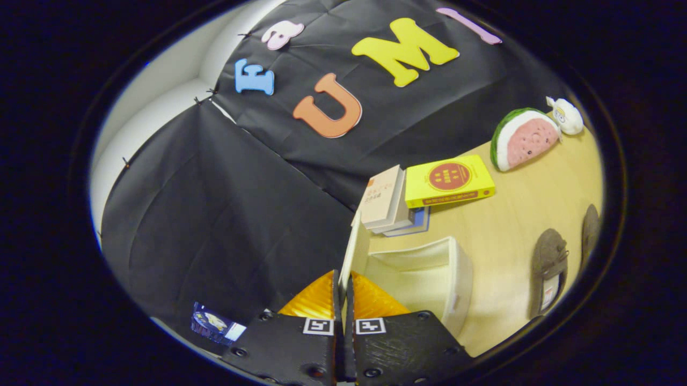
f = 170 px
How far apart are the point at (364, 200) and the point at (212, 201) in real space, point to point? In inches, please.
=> Estimated: 29.4 inches.
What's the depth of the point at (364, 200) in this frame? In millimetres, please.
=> About 694 millimetres.
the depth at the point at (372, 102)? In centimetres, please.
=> 64.5 centimetres from the camera.
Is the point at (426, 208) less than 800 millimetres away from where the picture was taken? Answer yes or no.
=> yes
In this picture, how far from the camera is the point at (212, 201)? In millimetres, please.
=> The depth is 666 millimetres.
